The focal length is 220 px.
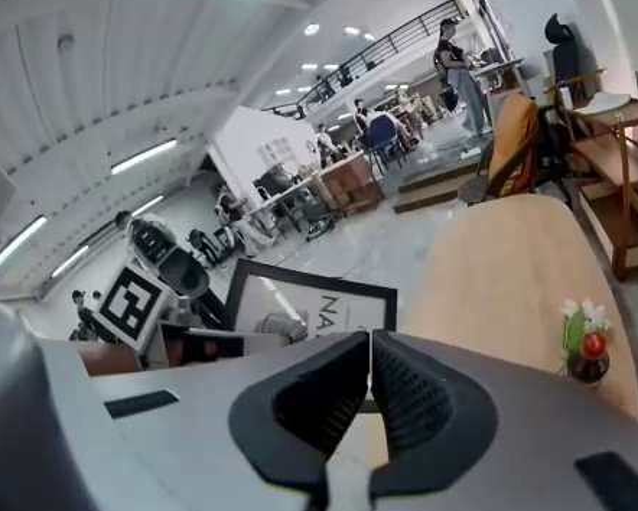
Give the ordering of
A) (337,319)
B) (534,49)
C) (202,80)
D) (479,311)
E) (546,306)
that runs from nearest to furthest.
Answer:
(337,319) → (546,306) → (479,311) → (534,49) → (202,80)

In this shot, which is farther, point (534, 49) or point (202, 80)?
point (202, 80)

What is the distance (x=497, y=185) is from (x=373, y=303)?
0.919 meters

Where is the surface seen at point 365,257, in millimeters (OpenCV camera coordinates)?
(425, 25, 1984)

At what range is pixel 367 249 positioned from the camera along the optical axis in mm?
2105

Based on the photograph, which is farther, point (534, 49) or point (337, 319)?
point (534, 49)

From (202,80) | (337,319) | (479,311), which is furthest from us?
(202,80)

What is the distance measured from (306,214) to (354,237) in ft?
5.797

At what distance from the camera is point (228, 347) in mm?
205

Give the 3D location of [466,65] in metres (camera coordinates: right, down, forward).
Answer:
(1.685, -2.286, 1.640)

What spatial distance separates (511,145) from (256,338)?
3.796ft

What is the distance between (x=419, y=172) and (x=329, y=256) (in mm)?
1537

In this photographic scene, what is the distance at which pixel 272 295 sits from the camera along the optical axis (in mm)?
257

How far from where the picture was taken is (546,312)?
0.310 meters

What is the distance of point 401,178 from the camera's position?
8.580ft

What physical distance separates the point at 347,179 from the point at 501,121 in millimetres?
2178

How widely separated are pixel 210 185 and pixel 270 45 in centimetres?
369.0

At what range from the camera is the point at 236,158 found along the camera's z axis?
15.013ft

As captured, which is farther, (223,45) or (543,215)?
(223,45)

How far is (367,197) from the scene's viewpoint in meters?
2.985

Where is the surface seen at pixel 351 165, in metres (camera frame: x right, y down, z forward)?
(0.391, -1.161, 2.649)

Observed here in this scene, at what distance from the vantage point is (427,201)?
6.623 ft

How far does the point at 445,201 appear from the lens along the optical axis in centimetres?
189.5
